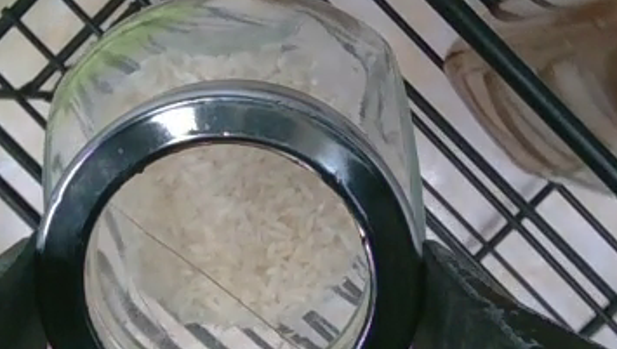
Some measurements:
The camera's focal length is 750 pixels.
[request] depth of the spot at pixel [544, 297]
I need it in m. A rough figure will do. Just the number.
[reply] 0.41
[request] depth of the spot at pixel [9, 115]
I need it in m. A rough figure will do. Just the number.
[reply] 0.38
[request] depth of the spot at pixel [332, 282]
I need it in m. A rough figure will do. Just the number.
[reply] 0.14
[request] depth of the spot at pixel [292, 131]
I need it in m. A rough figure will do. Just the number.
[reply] 0.13
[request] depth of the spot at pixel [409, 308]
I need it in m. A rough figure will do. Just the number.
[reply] 0.13
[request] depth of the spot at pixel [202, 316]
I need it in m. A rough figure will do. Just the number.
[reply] 0.14
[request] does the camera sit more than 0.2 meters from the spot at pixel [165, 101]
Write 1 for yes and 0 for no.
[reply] 0
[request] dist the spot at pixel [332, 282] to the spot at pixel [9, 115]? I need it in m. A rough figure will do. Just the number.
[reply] 0.30
